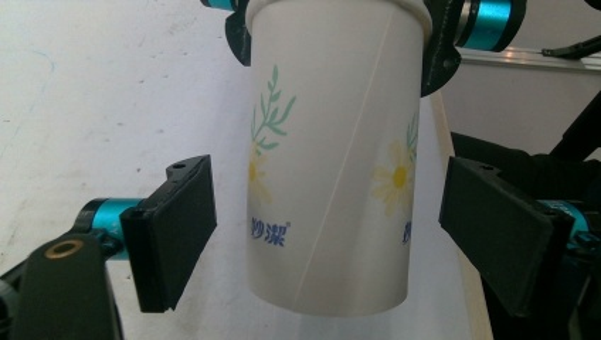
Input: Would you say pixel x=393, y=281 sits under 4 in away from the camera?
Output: yes
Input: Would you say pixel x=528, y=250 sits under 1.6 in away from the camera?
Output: no
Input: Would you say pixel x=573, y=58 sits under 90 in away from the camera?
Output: yes
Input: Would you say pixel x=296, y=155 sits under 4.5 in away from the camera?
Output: yes
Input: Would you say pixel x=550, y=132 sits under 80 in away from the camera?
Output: yes
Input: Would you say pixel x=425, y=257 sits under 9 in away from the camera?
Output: yes
